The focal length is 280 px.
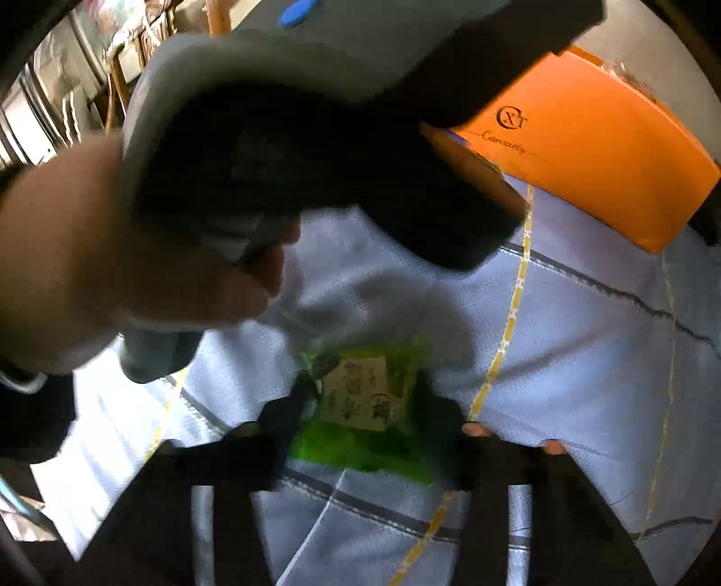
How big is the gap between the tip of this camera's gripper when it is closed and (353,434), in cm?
3.0

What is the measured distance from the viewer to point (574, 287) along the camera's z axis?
135 mm

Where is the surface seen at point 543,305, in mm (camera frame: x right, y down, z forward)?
(102, 0, 133)

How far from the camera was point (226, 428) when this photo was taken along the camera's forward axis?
124 millimetres

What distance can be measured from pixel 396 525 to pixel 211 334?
0.467 ft

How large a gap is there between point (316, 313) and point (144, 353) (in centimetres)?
8.9

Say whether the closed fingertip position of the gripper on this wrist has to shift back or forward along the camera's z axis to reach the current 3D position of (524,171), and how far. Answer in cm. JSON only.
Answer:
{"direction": "forward", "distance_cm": 3.3}

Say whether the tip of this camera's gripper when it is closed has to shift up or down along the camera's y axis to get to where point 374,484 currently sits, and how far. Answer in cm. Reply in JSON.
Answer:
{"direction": "down", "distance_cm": 4.4}

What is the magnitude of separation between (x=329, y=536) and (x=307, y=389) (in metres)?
0.078

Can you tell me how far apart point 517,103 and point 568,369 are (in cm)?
16.2

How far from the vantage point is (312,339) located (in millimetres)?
140

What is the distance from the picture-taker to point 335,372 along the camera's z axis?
0.112 m

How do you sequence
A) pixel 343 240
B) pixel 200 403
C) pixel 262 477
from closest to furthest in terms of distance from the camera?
pixel 262 477 < pixel 200 403 < pixel 343 240

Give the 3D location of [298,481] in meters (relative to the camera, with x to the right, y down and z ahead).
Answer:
(-0.030, 0.083, 0.111)

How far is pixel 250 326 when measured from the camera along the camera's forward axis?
146 mm

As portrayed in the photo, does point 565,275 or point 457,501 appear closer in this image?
point 457,501

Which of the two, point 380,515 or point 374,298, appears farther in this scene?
point 374,298

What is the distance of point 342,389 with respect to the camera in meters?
0.109

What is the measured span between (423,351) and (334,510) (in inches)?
3.52

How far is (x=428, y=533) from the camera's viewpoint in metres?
0.094

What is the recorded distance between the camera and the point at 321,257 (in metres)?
0.160

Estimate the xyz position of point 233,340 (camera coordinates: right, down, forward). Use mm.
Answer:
(-72, 19, 144)

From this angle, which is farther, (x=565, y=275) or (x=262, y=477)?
(x=565, y=275)

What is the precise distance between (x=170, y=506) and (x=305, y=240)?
153 millimetres

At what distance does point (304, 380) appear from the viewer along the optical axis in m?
0.108

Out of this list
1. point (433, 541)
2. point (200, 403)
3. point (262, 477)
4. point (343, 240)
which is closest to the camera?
point (262, 477)

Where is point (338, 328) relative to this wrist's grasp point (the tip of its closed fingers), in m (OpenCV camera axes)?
(-0.013, -0.025, 0.012)
